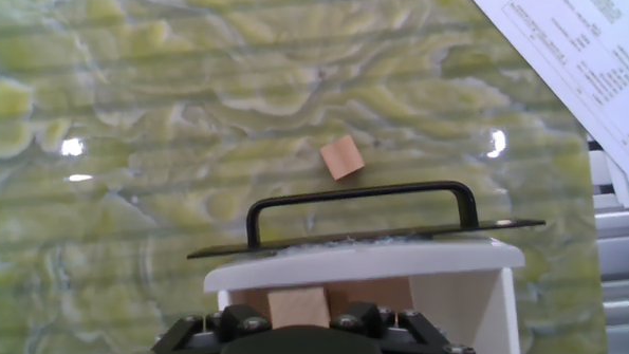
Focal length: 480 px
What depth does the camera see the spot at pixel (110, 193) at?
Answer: 44 cm
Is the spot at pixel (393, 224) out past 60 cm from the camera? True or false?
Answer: false
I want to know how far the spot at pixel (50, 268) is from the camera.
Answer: 44 cm
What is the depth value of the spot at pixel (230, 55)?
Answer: 44 cm
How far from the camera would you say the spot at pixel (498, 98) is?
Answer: 44 cm
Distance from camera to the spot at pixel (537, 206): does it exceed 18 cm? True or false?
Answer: true
